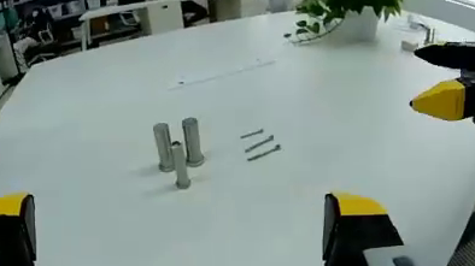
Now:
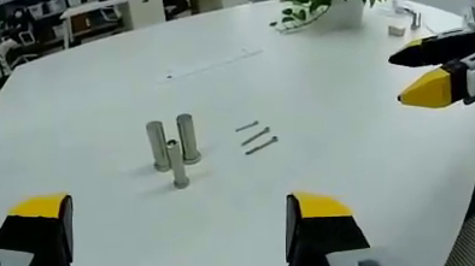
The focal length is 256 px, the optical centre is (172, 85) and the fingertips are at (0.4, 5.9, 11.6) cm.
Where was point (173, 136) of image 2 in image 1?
[177, 138]
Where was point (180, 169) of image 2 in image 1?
[182, 170]
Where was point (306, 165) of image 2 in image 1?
[310, 172]
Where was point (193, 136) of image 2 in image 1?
[197, 140]
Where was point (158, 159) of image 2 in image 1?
[163, 160]
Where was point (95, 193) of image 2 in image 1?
[99, 190]
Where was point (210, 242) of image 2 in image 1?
[208, 241]
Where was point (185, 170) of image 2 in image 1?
[187, 172]
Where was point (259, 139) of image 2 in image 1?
[263, 146]
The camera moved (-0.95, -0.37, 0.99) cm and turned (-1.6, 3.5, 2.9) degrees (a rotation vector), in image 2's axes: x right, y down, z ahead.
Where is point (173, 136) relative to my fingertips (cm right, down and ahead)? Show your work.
Same point in image 1: (177, 138)
Lens distortion: small
Corrected for the turn = (177, 138) rotated by (1.6, -3.5, -2.9) degrees = (164, 131)
Disparity in x = 164 - 173 = -9 px, too small to triangulate
Depth ~ 37.3 cm
Right of the camera ~ 0.0 cm
Down from the camera ~ 7.5 cm
Offset = (right, down, depth) - fingertips = (0.0, 7.5, 37.3) - (0.4, 5.9, 11.6) = (-0.4, 1.6, 25.7) cm
Between the fingers? no
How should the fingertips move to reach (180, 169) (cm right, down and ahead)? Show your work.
Same point in image 1: (182, 170)
Lens distortion: too large to triangulate
Depth ~ 27.5 cm
Right of the camera ~ 0.8 cm
Down from the camera ~ 9.3 cm
Offset = (right, down, depth) - fingertips = (0.8, 9.3, 27.5) - (0.4, 5.9, 11.6) = (0.4, 3.4, 15.9) cm
Between the fingers? no
